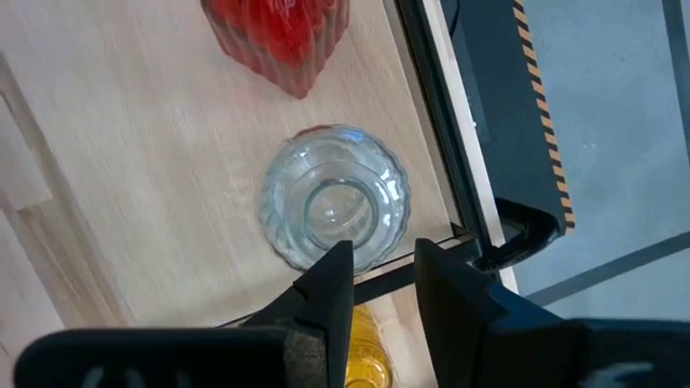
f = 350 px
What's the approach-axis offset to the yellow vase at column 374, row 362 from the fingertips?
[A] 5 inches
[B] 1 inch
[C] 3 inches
A
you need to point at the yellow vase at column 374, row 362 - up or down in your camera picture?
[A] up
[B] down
B
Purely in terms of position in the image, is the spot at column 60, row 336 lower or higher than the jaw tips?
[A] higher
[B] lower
B
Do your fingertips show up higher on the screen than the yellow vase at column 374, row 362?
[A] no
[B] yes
B
